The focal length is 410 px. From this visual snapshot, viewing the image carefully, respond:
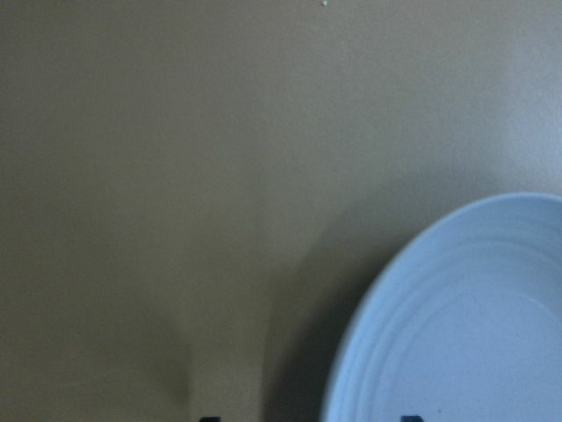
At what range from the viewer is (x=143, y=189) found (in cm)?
16.3

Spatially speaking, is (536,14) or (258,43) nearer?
(258,43)

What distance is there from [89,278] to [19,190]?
41 mm

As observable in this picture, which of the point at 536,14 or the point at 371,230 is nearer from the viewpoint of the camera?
the point at 371,230

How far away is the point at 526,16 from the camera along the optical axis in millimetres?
242

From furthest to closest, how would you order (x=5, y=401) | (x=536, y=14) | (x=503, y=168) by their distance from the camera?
(x=536, y=14) → (x=503, y=168) → (x=5, y=401)

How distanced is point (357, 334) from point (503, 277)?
9.3 centimetres

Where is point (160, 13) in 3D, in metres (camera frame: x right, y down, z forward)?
(-0.051, -0.084, 0.171)

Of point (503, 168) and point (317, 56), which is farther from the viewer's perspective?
point (503, 168)

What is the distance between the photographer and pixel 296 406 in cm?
17.4

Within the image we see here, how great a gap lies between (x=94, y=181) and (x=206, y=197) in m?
0.043

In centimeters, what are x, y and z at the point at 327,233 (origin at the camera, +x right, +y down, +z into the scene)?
(2.1, 0.9, 18.7)

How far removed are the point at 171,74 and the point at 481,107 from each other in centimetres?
16.4

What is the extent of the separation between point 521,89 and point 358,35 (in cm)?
10.6

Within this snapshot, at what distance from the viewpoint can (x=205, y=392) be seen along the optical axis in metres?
0.163

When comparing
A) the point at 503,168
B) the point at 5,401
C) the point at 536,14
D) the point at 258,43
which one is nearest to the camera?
the point at 5,401

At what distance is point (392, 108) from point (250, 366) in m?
0.139

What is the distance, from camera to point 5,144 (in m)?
0.149

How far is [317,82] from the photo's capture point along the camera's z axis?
193 mm

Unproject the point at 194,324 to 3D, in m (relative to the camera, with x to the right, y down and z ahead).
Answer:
(-0.035, 0.045, 0.165)

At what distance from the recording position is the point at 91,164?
15.8 centimetres

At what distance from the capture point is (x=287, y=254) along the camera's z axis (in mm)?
180

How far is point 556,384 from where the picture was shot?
217 mm
